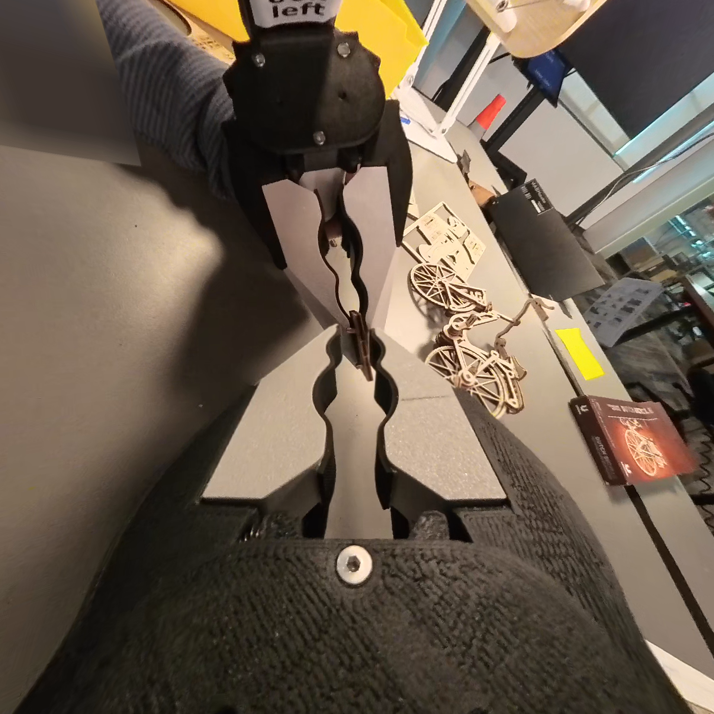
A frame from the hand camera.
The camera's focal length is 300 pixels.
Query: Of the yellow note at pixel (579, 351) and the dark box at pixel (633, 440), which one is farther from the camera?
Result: the yellow note
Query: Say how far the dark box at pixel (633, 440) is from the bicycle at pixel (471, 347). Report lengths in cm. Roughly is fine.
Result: 26 centimeters
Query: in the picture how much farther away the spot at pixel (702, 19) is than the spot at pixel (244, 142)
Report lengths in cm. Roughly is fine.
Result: 109 centimeters
